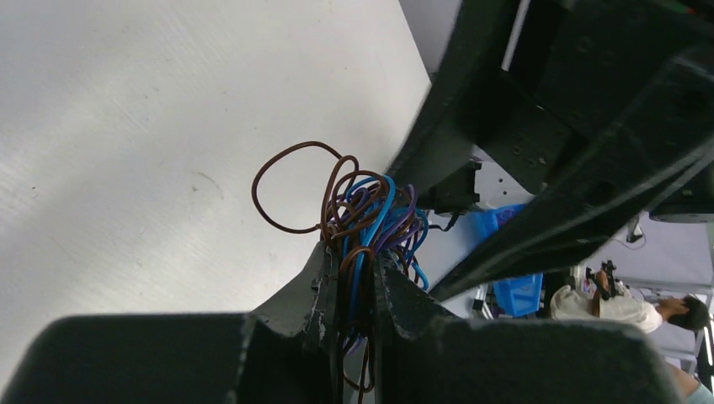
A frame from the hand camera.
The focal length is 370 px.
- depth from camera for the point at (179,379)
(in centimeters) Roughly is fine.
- 3 cm
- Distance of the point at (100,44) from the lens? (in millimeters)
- 275 mm
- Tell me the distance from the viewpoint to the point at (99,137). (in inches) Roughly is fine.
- 11 in
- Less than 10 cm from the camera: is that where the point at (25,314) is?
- No
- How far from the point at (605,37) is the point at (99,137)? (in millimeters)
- 320 mm
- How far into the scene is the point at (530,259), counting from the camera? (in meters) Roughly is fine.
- 0.16 m
